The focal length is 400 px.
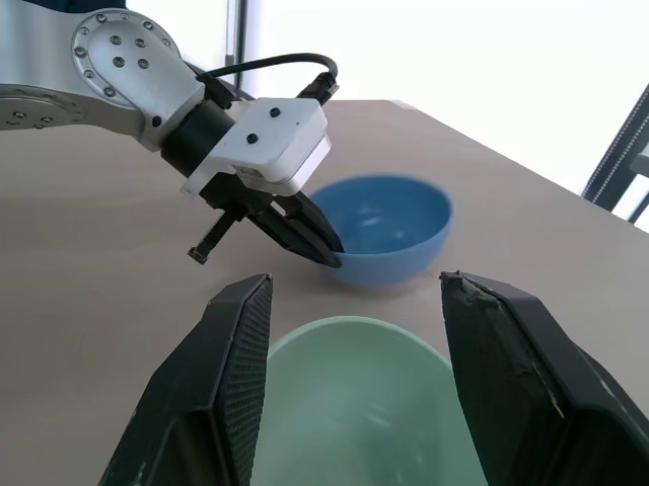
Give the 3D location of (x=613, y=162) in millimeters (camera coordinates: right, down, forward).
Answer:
(596, -163, 801)

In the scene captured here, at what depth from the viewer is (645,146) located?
2.473 ft

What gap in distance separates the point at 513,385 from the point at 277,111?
18.6 centimetres

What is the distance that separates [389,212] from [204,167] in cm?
18.7

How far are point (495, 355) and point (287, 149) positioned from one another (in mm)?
149

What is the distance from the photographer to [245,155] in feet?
0.67

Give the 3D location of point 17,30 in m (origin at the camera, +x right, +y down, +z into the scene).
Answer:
(-0.143, -0.101, 0.187)

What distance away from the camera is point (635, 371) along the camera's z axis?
311 mm

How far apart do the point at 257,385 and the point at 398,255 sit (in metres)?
0.22

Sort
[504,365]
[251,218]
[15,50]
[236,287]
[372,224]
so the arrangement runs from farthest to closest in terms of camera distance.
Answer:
[372,224] → [251,218] → [15,50] → [236,287] → [504,365]

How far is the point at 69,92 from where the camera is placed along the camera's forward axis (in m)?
0.20

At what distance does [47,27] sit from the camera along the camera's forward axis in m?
0.19

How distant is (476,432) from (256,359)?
0.149ft

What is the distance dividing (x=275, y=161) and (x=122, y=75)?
0.331 ft

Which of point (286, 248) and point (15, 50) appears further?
point (286, 248)

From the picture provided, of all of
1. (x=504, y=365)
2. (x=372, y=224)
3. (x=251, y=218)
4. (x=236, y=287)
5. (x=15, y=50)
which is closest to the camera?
(x=504, y=365)

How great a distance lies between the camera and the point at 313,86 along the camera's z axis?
241 millimetres

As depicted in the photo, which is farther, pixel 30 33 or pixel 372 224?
pixel 372 224

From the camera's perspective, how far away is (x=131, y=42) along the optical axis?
216 mm

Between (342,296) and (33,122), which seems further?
(342,296)

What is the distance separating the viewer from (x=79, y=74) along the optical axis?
0.20 meters

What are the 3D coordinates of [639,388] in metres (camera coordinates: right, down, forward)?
(0.239, 0.109, 0.295)

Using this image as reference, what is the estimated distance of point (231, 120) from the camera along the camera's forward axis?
0.25 metres
